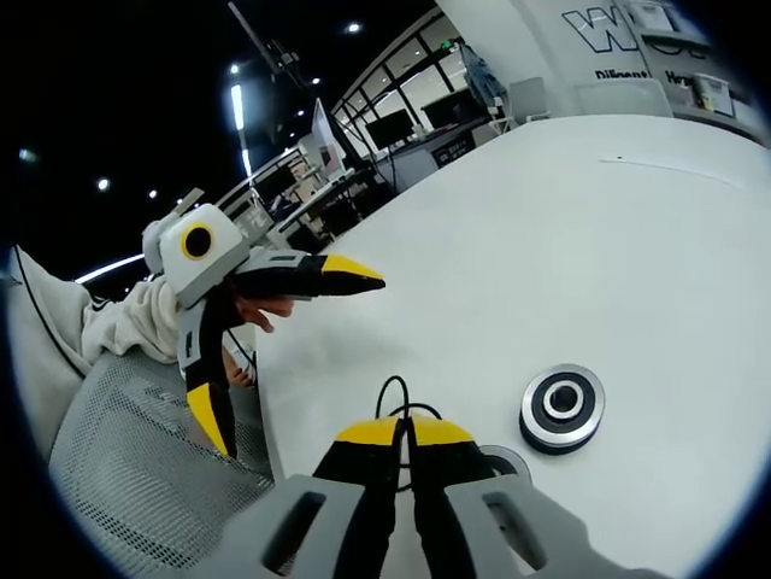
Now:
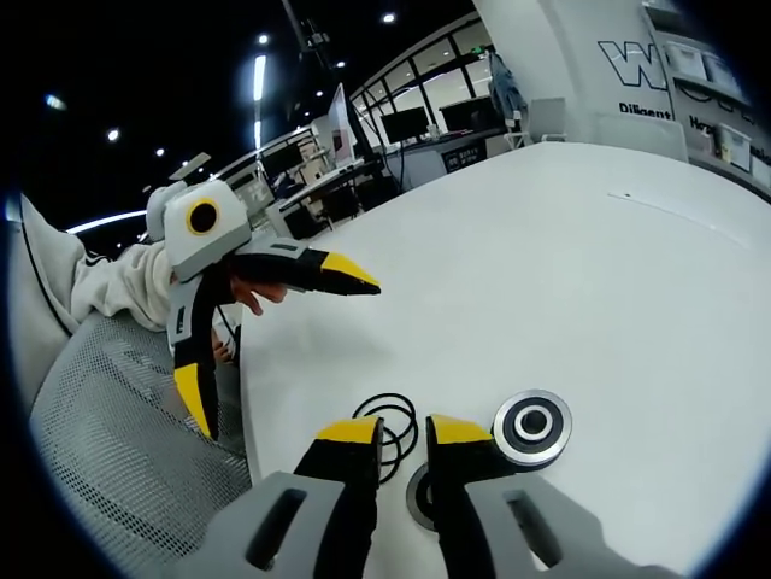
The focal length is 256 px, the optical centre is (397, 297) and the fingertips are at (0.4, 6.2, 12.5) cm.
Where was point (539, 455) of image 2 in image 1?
[573, 434]
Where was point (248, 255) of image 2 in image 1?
[249, 272]
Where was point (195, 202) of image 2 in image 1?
[188, 227]
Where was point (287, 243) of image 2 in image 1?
[285, 254]
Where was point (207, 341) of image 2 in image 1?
[218, 362]
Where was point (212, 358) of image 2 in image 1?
[225, 378]
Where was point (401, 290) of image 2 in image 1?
[409, 288]
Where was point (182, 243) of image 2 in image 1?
[181, 269]
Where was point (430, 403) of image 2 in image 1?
[453, 396]
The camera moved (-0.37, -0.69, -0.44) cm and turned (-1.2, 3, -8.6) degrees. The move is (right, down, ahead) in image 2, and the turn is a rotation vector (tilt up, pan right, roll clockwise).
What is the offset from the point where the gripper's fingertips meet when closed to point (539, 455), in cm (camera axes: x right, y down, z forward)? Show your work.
Match in image 1: (573, 434)
Lens distortion: too large to triangulate
Estimated depth ≈ 8.7 cm
Right of the camera ≈ 6.4 cm
Down from the camera ≈ 7.2 cm
Offset = (right, down, depth) - fingertips = (6.4, 7.2, 8.7) - (0.4, 6.2, 12.5) = (6.0, 1.0, -3.8) cm
Would closing now pinch that exact spot? no
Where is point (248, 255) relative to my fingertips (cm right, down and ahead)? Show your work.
Match in image 1: (249, 272)
Lens distortion: too large to triangulate
Estimated depth ≈ 18.5 cm
Right of the camera ≈ -12.4 cm
Down from the camera ≈ -3.5 cm
Offset = (right, down, depth) - fingertips = (-12.4, -3.5, 18.5) - (0.4, 6.2, 12.5) = (-12.8, -9.7, 6.0) cm
Would closing now pinch that exact spot? no
